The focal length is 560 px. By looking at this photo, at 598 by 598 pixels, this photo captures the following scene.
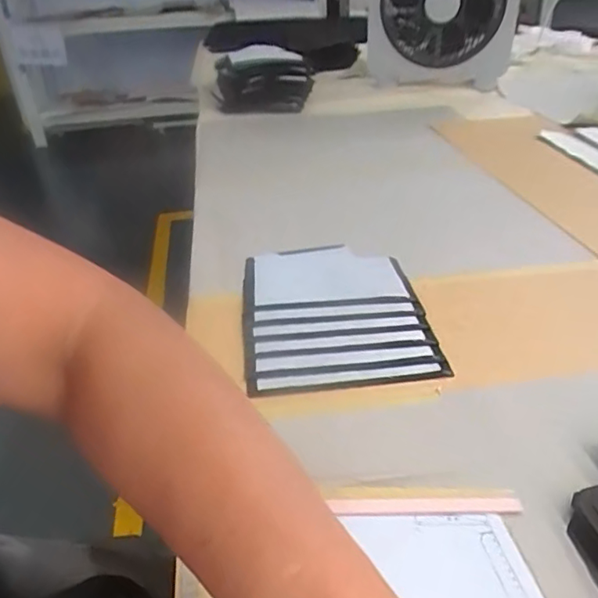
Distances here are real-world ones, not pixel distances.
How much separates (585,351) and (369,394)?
289 millimetres

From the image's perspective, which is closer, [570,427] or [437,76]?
[570,427]

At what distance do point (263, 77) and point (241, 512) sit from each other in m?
1.103

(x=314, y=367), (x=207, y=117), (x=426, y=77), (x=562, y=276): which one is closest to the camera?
(x=314, y=367)

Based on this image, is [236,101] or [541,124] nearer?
[541,124]

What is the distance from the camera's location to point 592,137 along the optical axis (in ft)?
3.072

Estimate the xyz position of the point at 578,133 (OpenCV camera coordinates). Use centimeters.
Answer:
(47.2, -28.0, 94.2)

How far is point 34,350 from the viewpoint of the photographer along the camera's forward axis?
25.6cm

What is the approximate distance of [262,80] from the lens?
117.6 centimetres

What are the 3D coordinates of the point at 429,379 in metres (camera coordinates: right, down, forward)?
(0.108, 0.066, 0.460)

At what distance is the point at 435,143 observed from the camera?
0.964m

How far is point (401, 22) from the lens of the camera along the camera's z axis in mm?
1204

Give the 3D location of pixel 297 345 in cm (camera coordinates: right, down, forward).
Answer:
(-0.2, 4.1, 49.6)

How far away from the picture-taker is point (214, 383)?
0.256m

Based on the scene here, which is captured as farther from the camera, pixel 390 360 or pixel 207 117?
pixel 207 117

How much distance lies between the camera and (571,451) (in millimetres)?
391

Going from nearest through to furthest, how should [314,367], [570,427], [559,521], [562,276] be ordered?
1. [559,521]
2. [570,427]
3. [314,367]
4. [562,276]

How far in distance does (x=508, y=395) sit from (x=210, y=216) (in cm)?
48.3

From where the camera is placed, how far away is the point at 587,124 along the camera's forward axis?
98.2 cm

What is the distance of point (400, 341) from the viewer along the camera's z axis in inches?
19.66

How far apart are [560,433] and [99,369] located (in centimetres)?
32.4

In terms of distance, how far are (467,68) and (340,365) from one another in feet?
3.237
